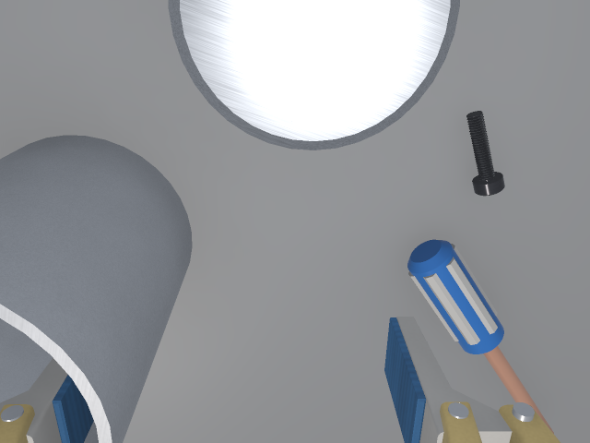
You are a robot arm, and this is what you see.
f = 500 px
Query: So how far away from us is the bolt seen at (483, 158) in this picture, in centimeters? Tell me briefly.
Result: Looks like 18.8 cm.
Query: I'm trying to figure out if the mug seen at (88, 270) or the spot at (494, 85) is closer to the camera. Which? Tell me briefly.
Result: the mug seen at (88, 270)
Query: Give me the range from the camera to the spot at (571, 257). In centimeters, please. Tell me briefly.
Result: 21.4 cm, roughly.
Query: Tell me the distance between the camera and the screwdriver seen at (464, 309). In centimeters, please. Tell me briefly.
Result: Maybe 20.0 cm.
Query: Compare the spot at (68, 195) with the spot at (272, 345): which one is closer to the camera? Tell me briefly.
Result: The spot at (68, 195) is closer.
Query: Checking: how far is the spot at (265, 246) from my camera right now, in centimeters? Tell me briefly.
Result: It's roughly 21.0 cm from the lens.
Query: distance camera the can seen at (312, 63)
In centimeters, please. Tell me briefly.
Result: About 14.7 cm.
